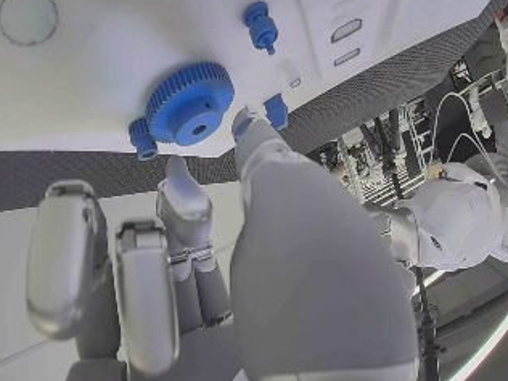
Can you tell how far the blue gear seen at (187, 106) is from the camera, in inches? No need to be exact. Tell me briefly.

The blue gear seen at (187, 106) is at a depth of 5 inches.

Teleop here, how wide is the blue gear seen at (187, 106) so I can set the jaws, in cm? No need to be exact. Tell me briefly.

The width of the blue gear seen at (187, 106) is 6 centimetres.

